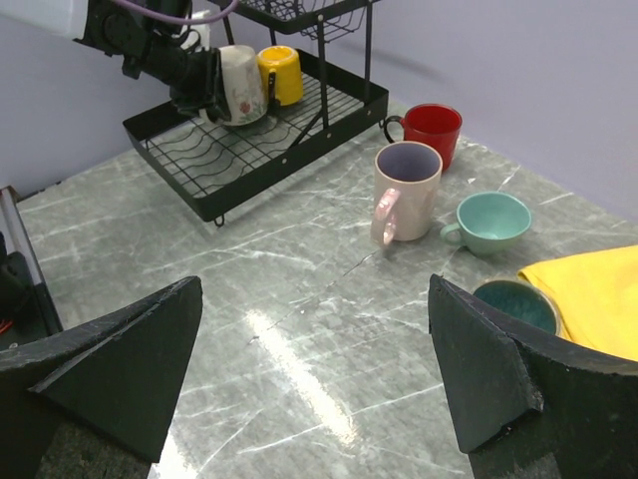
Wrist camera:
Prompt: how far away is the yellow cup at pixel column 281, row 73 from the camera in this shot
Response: 73.5 cm

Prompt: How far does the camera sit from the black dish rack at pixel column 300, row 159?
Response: 65.0 cm

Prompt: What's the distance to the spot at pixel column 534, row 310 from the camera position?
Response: 41.1 cm

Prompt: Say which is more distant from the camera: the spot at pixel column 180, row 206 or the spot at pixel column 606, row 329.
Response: the spot at pixel column 180, row 206

